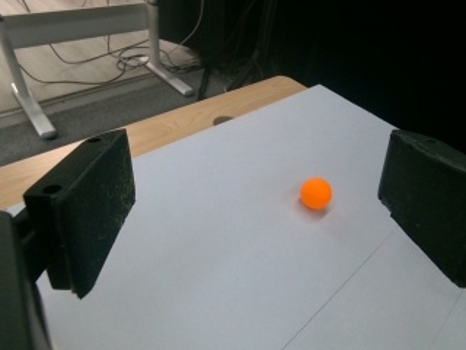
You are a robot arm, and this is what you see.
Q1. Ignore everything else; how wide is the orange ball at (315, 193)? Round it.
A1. About 0.04 metres across.

